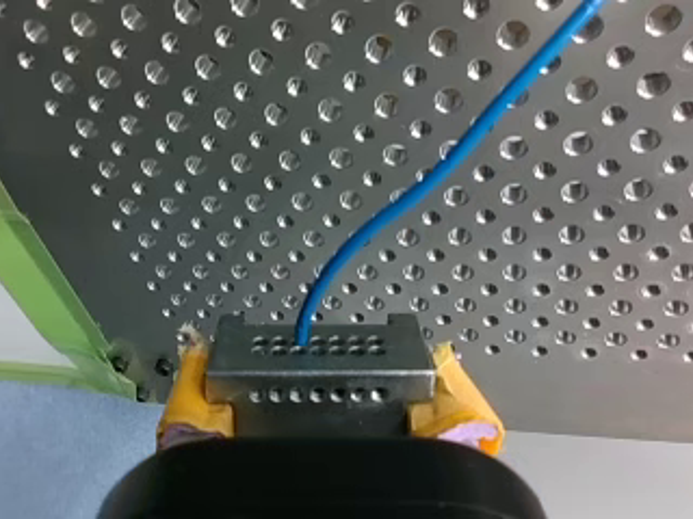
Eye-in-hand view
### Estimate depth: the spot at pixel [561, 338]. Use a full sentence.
The spot at pixel [561, 338] is at a depth of 0.297 m.

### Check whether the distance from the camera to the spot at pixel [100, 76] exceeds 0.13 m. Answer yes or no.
Yes.

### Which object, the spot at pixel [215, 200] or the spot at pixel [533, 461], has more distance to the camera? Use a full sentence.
In terms of distance to the camera, between the spot at pixel [215, 200] and the spot at pixel [533, 461] the larger belongs to the spot at pixel [533, 461].

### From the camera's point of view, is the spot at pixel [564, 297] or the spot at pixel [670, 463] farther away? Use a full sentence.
When the spot at pixel [670, 463] and the spot at pixel [564, 297] are compared by camera distance, the farther is the spot at pixel [670, 463].

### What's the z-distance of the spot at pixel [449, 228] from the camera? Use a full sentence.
The z-distance from the camera to the spot at pixel [449, 228] is 0.261 m.

